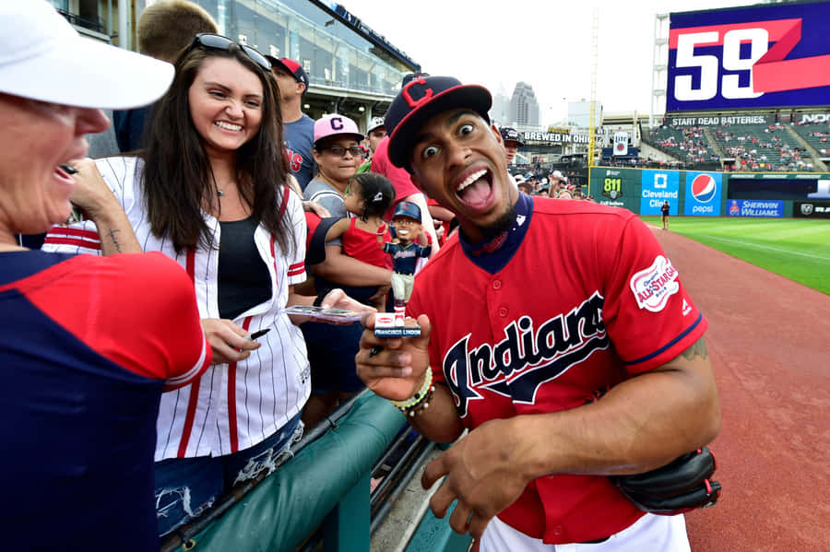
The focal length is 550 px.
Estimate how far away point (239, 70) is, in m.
1.11
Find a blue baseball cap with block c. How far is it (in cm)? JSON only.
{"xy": [426, 108], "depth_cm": 97.0}
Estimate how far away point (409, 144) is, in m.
1.03
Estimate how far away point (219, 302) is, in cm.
103.3
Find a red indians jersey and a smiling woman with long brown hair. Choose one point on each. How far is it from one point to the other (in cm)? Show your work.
Red indians jersey: at (553, 335), depth ≈ 91.6 cm
Smiling woman with long brown hair: at (227, 266), depth ≈ 103.9 cm
Difference in the image plane ≈ 59.4 cm
Depth difference = 103.9 − 91.6 = 12.3 cm
Distance = √(difference in the image plane² + depth difference²) = √(59.4² + 12.3²) = 60.7 cm
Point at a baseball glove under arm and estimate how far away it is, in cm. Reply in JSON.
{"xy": [673, 485], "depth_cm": 83.5}
